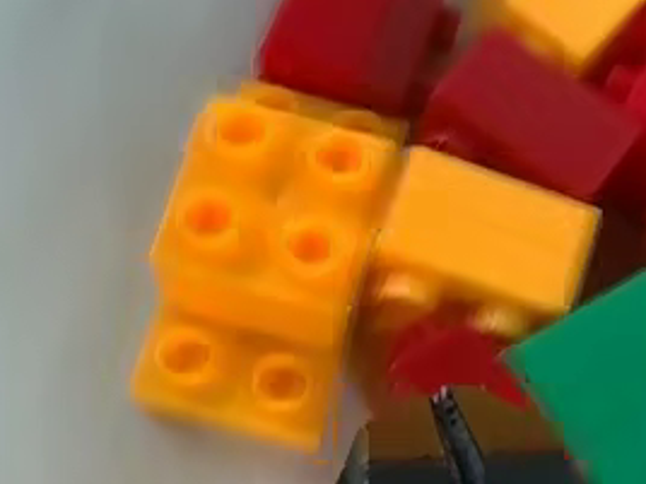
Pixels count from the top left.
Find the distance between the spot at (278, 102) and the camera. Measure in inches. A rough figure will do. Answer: 7 inches
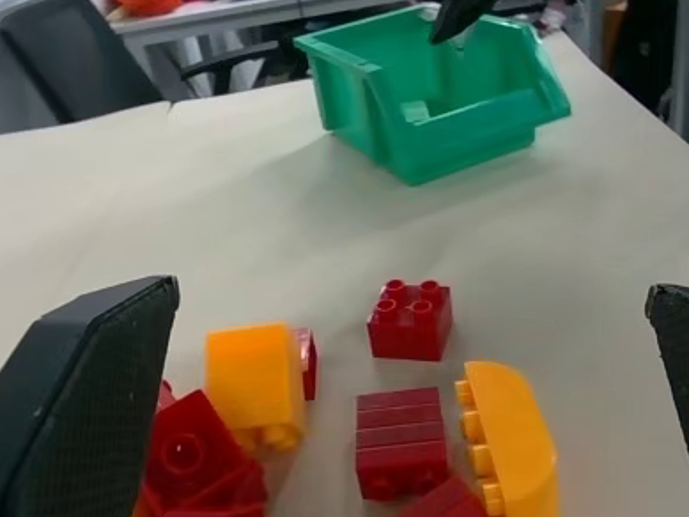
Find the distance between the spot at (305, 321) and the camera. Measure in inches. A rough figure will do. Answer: 14 inches
